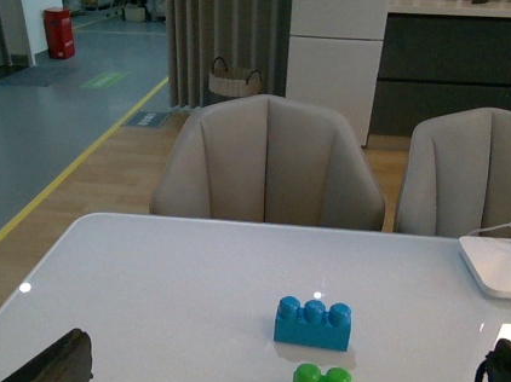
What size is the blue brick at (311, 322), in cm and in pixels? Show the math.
Physical span: about 9.0 cm
Edges: (277, 318), (350, 328)
Span in pixels = sqrt((350 - 277)^2 + (328 - 318)^2) = 74 px
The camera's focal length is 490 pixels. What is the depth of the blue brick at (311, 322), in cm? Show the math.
Distance = focal length * physical span / span in pixels = 490 * 9.0 / 74 = 59.6 cm
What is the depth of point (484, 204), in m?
0.997
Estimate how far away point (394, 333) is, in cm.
65.3
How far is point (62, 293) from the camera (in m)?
0.718
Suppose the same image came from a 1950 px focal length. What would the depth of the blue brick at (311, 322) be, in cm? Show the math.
Distance = focal length * physical span / span in pixels = 1950 * 9.0 / 74 = 237.2 cm
